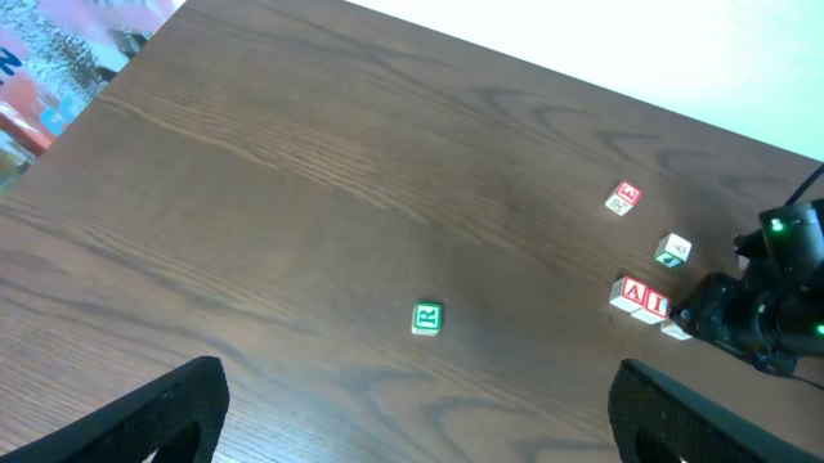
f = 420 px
The straight-line distance between the gripper tips and the block at (428, 317) is 38.4cm.
